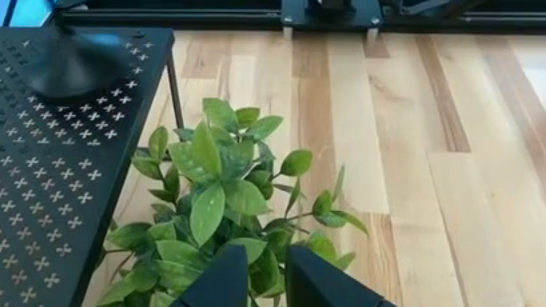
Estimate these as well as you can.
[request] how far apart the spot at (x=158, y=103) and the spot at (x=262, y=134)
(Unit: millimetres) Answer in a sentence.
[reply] Taking depth into account, the spot at (x=158, y=103) and the spot at (x=262, y=134) are 300 mm apart.
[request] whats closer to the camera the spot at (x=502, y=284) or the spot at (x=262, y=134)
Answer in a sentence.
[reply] From the camera's viewpoint, the closer of the spot at (x=502, y=284) and the spot at (x=262, y=134) is the spot at (x=262, y=134).
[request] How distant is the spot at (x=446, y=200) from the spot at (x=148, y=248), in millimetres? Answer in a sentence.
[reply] distance from the spot at (x=148, y=248) to the spot at (x=446, y=200) is roughly 300 mm
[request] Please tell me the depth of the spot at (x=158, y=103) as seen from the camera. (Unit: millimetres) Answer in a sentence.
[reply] In camera coordinates, the spot at (x=158, y=103) has a depth of 501 mm.
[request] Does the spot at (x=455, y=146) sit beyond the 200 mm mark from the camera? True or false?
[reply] True
